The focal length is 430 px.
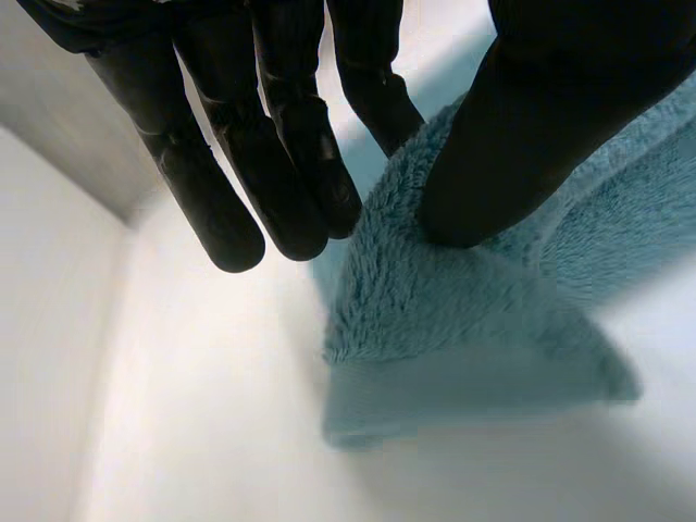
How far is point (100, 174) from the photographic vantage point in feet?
2.034

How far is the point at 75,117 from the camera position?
57.0 centimetres

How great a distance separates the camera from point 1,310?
38.6 cm

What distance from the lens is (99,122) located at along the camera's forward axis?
582mm

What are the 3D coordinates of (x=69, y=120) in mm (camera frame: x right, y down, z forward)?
(-376, -194, 567)

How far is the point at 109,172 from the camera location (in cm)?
62.3

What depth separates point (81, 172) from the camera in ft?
1.994

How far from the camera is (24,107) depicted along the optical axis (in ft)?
1.786

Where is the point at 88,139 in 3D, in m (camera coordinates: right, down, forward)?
(-0.363, -0.174, 0.589)

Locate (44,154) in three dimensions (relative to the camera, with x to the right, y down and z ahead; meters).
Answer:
(-0.415, -0.149, 0.576)

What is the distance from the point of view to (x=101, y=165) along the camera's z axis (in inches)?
24.19

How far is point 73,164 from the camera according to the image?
23.56 inches
